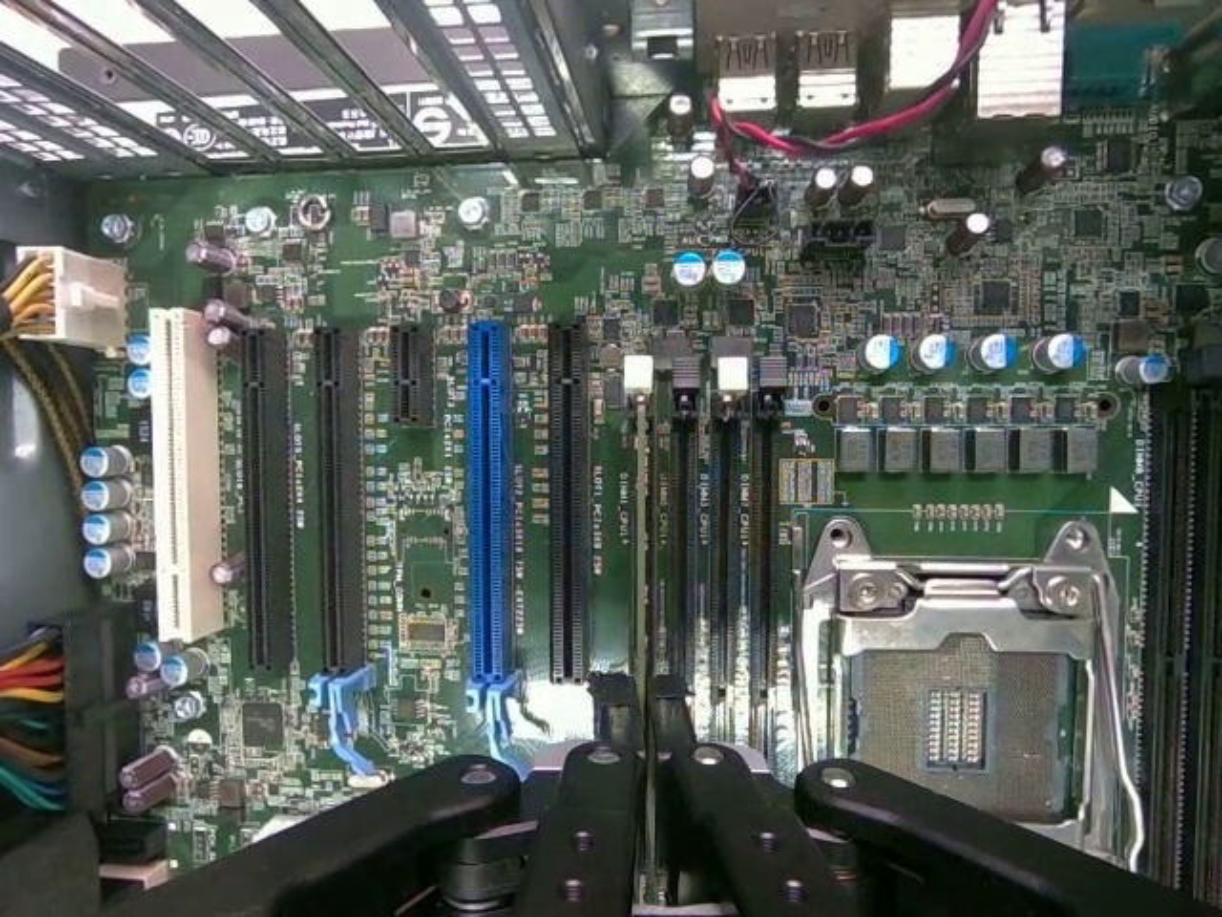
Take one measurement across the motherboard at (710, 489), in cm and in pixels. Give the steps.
True span: about 26.5 cm
Edges: (133, 494), (1146, 486)
Span in the image = sqrt((1146 - 133)^2 + (494 - 486)^2) = 1013 px
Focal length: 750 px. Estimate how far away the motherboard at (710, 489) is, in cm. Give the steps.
Distance = focal length * true span / span in the image = 750 * 26.5 / 1013 = 19.6 cm
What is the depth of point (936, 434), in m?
0.183
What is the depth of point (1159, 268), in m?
0.179
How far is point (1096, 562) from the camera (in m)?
0.182
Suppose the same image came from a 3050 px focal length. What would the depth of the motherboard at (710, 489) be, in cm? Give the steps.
Distance = focal length * true span / span in the image = 3050 * 26.5 / 1013 = 79.8 cm
